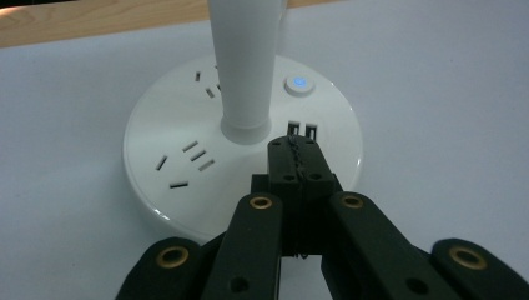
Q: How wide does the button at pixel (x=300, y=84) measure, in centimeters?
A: 1.5 centimeters.
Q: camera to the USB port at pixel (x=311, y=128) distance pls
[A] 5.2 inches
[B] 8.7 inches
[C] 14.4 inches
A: A
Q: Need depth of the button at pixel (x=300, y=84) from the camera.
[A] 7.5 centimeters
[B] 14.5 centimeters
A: B
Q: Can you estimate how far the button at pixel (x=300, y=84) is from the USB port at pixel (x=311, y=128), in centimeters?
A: 2.7 centimeters.
